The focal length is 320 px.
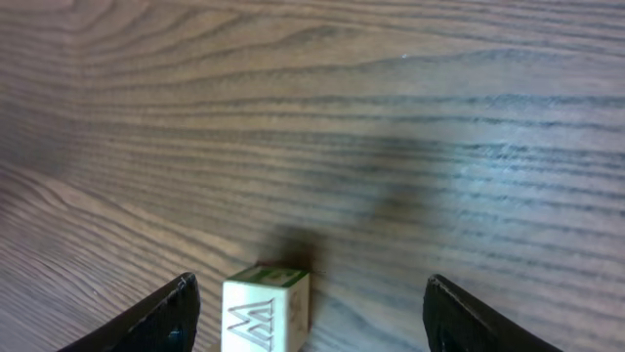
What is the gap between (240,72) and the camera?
6.63 inches

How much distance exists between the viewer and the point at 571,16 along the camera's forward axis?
0.408ft

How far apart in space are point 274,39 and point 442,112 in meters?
0.091

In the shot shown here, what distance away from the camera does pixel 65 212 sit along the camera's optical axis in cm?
20.2

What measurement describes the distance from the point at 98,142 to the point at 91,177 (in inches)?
0.88

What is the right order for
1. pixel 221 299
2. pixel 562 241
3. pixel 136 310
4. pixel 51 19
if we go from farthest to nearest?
pixel 51 19
pixel 221 299
pixel 562 241
pixel 136 310

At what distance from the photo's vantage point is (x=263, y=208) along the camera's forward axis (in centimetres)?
16.0

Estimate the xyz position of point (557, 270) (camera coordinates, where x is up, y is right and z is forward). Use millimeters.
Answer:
(-37, 96, 121)

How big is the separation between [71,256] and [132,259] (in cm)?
4.9

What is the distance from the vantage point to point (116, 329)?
0.202ft

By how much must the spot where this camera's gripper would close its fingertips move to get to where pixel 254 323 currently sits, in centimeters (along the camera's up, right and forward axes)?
(-2.4, -2.2, 3.1)

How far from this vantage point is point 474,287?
13.0 centimetres

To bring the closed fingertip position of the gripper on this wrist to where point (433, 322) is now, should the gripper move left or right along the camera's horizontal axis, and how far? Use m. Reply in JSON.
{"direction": "right", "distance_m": 0.035}

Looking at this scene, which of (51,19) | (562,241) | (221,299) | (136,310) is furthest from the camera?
(51,19)

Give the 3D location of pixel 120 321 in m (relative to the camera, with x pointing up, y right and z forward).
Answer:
(-0.030, -0.039, 0.064)

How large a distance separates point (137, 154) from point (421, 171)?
0.159m

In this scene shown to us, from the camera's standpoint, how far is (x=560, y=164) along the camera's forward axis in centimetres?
12.3

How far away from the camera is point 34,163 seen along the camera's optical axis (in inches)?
8.41

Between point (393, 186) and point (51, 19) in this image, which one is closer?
point (393, 186)

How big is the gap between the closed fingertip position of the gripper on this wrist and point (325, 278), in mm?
56

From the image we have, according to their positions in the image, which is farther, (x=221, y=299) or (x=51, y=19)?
(x=51, y=19)

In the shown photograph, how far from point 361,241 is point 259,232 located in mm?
52

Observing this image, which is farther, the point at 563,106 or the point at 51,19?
the point at 51,19

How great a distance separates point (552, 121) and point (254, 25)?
145mm

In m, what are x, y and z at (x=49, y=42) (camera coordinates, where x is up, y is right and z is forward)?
(0.091, -0.179, 0.215)

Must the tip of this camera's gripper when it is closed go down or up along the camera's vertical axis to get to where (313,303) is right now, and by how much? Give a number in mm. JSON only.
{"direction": "down", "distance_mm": 26}

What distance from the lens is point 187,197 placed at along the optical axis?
174 millimetres
